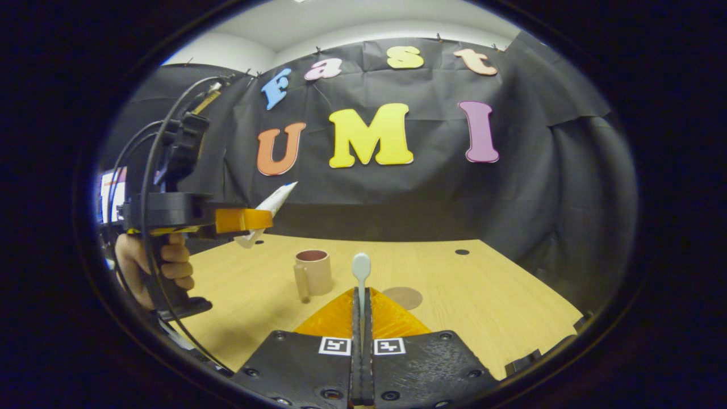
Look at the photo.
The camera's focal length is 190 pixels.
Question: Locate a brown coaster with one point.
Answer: (402, 297)

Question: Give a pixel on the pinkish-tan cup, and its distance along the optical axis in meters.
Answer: (314, 272), 0.348 metres

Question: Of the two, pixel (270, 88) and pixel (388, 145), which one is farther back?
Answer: Pixel (270, 88).

